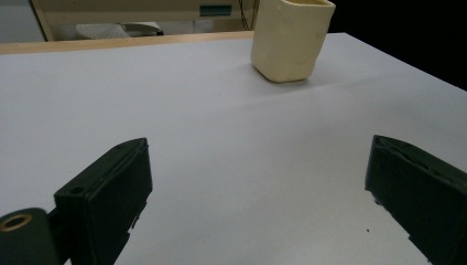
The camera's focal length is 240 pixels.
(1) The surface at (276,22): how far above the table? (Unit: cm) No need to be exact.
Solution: about 8 cm
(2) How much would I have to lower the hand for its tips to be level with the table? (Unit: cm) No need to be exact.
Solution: about 9 cm
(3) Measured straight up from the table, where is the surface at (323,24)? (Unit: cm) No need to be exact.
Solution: about 9 cm
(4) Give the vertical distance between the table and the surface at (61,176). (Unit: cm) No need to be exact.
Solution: about 0 cm
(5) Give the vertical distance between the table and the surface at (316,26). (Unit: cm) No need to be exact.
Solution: about 9 cm
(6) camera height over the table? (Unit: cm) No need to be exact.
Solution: about 17 cm
